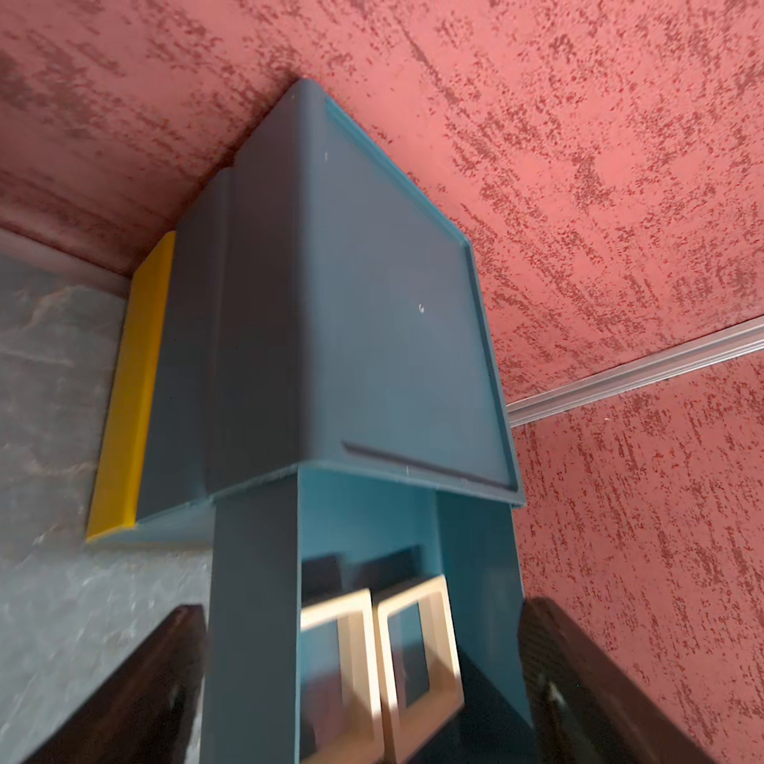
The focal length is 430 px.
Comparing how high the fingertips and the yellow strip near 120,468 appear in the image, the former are lower.
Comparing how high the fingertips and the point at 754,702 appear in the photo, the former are higher.
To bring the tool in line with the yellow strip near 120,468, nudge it left.
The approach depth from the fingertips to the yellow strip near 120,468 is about 15.0 cm.
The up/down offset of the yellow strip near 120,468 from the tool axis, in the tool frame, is 7.7 cm down.
